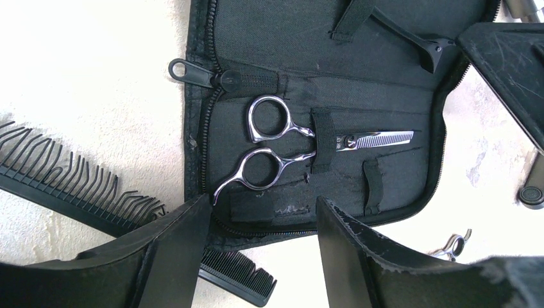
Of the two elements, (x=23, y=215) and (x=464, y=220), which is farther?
(x=464, y=220)

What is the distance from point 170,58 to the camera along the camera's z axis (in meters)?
0.135

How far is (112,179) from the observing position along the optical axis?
0.425 ft

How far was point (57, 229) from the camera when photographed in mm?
121

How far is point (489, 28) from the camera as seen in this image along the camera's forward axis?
149mm

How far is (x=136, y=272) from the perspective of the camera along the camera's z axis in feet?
0.231

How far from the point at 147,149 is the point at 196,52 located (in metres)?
0.053

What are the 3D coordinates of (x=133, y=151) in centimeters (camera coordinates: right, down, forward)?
(-6.9, -0.2, 13.2)

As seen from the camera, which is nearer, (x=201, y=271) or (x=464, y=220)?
(x=201, y=271)

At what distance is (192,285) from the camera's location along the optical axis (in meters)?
0.117

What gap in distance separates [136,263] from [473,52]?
188mm

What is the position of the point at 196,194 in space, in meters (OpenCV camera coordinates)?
(-0.043, 0.021, 0.148)

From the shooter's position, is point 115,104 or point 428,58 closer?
point 115,104

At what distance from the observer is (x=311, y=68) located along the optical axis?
166 mm

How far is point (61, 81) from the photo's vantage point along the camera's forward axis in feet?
0.379

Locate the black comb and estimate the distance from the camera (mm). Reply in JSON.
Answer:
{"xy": [64, 204], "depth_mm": 119}

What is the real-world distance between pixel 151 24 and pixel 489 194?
1.273 ft

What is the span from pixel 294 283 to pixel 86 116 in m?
0.162
